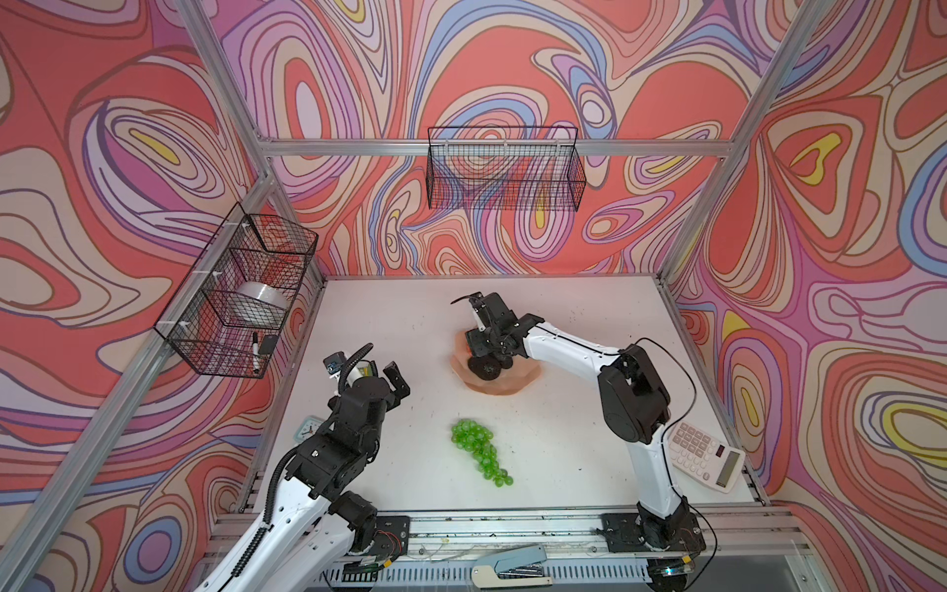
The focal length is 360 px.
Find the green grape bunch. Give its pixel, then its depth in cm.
(469, 435), 83.5 cm
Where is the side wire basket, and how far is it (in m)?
(231, 310), 0.725 m
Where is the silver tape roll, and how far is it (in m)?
(251, 303), 0.708 m
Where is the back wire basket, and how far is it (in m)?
(527, 168), 1.000 m
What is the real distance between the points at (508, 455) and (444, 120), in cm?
83.3
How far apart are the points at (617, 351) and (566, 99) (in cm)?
64.2
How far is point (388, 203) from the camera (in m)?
1.067
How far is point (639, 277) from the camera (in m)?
1.282
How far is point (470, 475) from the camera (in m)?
0.827
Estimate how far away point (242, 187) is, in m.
0.873
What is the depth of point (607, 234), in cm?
116.0
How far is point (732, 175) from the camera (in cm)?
96.4
